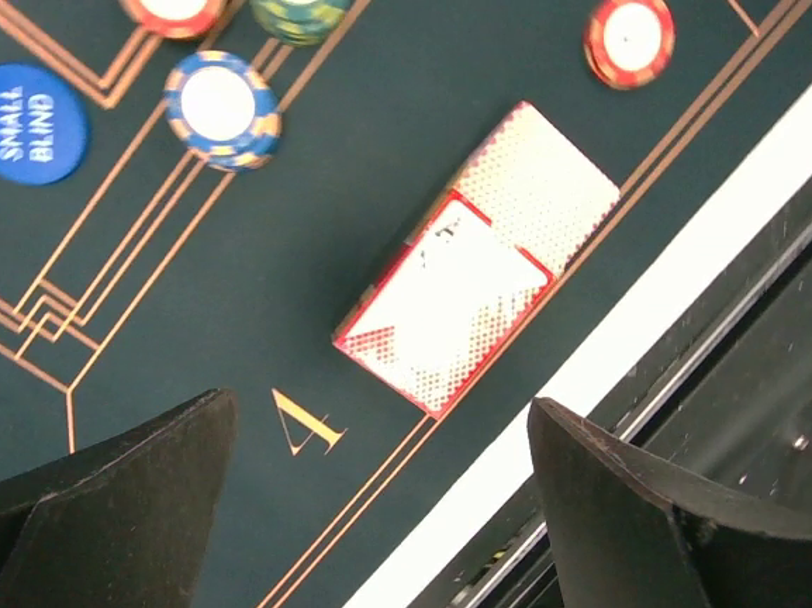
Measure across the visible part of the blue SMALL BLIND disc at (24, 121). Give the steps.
Actual span ≈ 4.9 cm
Edges: (20, 183), (29, 65)
Apparent span = √((29 − 20)² + (183 − 65)²) = 118 px
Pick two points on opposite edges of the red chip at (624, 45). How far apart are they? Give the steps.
Actual span ≈ 4.2 cm
Edges: (584, 45), (673, 45)
Apparent span = 673 − 584 = 89 px
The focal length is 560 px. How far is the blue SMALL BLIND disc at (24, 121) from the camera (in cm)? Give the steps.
Depth = focal length × actual span / apparent span = 560 × 4.9 / 118 = 23.3 cm
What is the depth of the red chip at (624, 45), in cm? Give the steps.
Depth = focal length × actual span / apparent span = 560 × 4.2 / 89 = 26.4 cm
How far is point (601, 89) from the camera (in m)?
0.262
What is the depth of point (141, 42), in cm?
23.4
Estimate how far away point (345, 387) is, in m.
0.286
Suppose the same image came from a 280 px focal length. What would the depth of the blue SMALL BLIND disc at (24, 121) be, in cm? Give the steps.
Depth = focal length × actual span / apparent span = 280 × 4.9 / 118 = 11.6 cm
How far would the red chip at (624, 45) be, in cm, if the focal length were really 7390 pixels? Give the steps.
Depth = focal length × actual span / apparent span = 7390 × 4.2 / 89 = 348.7 cm
